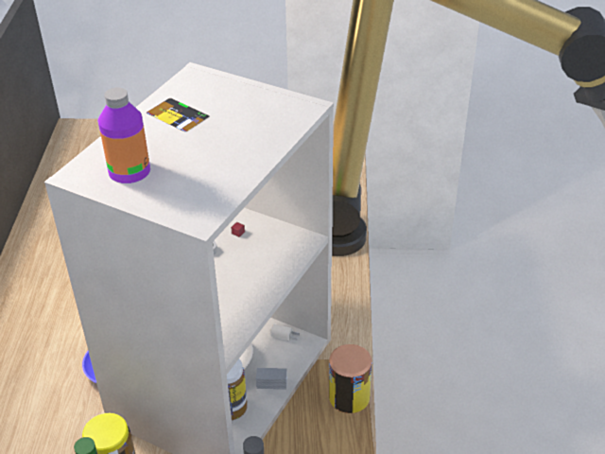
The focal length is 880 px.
Need the can's length. 0.12 m
Give me the width of the can, please. 0.07 m
How far is the charger from me, looking through this camera? 1.69 m
